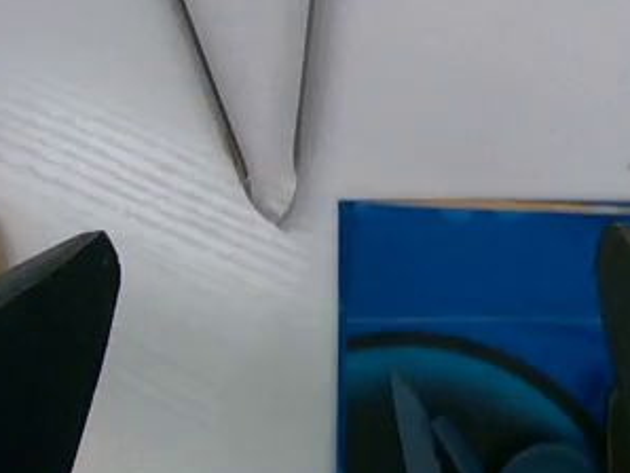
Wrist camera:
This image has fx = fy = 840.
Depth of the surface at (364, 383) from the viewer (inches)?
about 12.5 inches

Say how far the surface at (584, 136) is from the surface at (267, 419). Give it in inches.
about 6.5 inches

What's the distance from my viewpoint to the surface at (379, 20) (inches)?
about 13.3 inches

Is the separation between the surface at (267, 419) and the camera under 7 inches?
no

